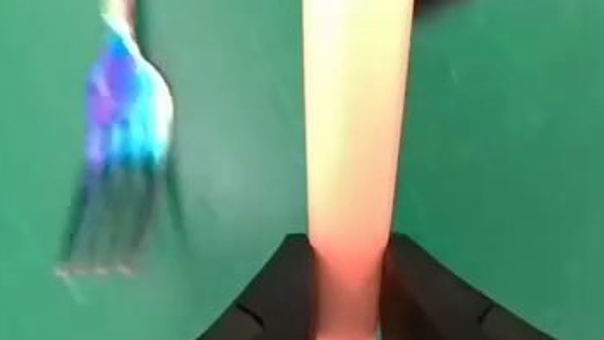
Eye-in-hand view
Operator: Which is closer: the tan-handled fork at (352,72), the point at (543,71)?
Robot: The tan-handled fork at (352,72) and the point at (543,71) differ in depth, and the closer of them is the tan-handled fork at (352,72).
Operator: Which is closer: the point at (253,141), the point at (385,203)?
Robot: The point at (253,141) and the point at (385,203) differ in depth, and the closer of them is the point at (385,203).
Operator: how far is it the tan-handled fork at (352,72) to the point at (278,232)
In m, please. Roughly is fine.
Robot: Taking depth into account, the tan-handled fork at (352,72) and the point at (278,232) are 0.08 metres apart.
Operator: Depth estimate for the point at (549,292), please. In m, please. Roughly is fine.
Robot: Looking through the camera, the point at (549,292) is about 0.14 metres away.
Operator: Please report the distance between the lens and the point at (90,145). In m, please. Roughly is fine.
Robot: The point at (90,145) appears at a camera distance of 0.16 metres.
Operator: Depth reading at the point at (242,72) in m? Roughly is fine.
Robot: From the lens, the point at (242,72) is about 0.16 metres away.
